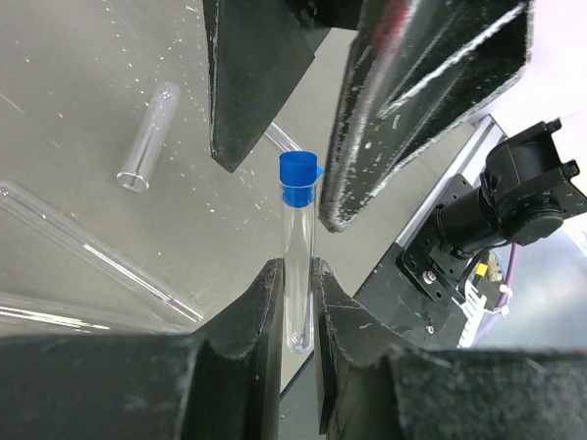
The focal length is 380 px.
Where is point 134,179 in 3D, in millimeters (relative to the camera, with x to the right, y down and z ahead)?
(-115, -30, 278)

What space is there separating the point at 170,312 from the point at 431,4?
228mm

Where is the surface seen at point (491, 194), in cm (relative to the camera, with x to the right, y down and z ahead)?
(18.8, -2.4, 36.1)

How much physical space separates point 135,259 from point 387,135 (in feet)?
0.667

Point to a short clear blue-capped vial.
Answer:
(296,249)

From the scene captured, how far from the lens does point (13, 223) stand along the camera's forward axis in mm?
228

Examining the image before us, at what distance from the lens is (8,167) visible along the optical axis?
0.239m

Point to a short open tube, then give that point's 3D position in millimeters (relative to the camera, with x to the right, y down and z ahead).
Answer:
(148,137), at (-113, -64, 298)

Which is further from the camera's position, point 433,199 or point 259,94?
point 433,199

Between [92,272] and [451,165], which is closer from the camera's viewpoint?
[92,272]

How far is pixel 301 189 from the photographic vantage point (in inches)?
5.00

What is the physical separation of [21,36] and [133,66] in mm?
77

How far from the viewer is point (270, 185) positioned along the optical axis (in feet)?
1.123

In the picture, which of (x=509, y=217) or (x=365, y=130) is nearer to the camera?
(x=365, y=130)

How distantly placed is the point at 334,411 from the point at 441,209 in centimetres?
40.1

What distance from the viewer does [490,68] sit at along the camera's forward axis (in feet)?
0.391

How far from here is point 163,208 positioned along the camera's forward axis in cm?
28.1

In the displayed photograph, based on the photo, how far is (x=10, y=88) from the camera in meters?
0.259

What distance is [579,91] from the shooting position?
1.845 feet
